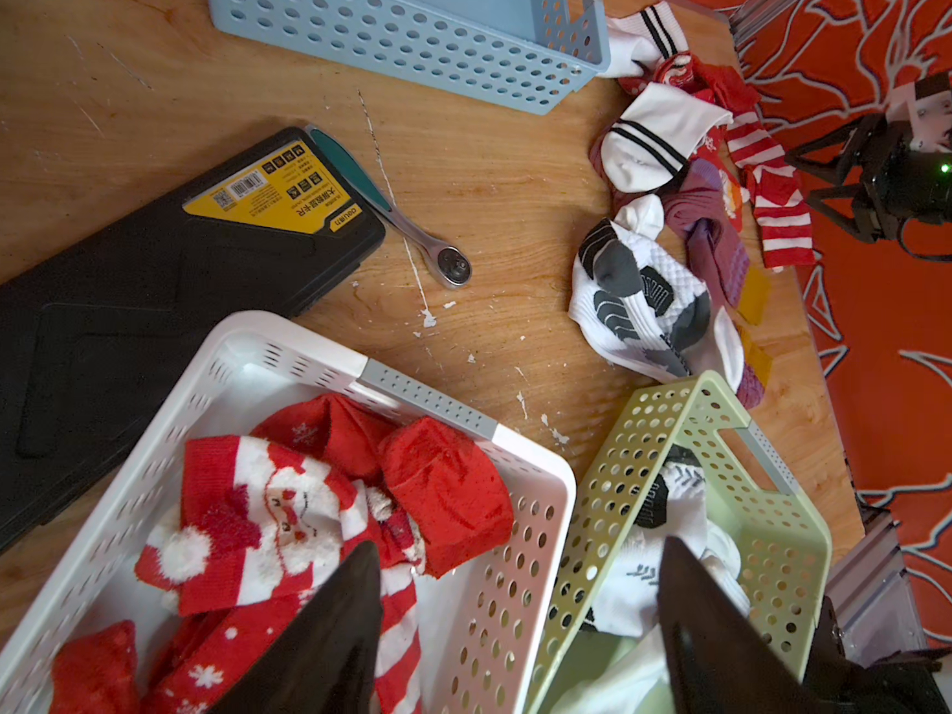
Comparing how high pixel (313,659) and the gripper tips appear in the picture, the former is lower.
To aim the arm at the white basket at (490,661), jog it 1 inch left and 8 inches down.
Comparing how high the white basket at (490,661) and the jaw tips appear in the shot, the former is lower.
